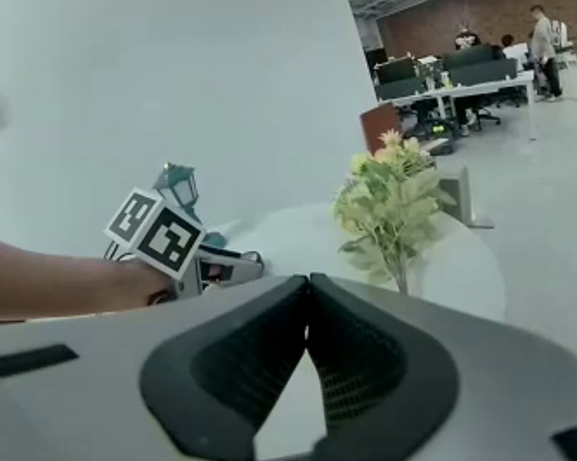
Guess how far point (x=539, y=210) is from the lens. I'd estimate 147.2 centimetres.
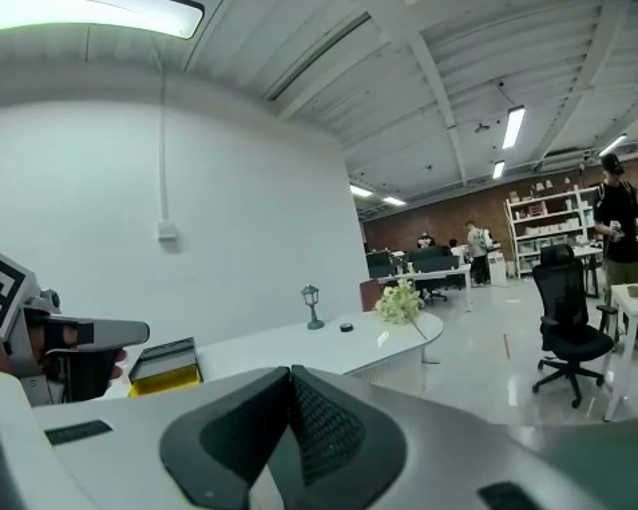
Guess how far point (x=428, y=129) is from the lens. I'd estimate 255.2 centimetres.
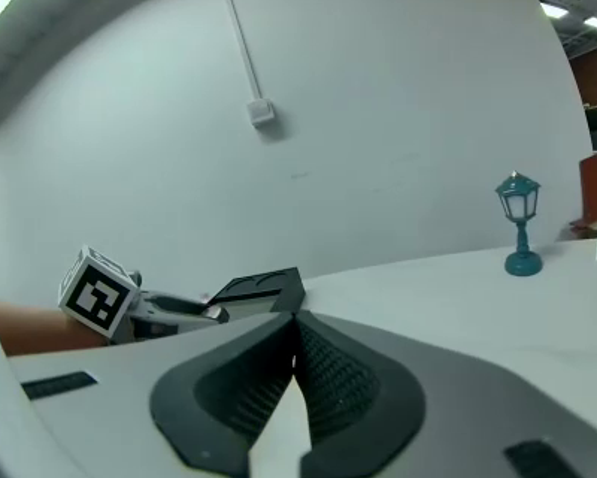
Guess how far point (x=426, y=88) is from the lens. I'd estimate 70.1 centimetres.
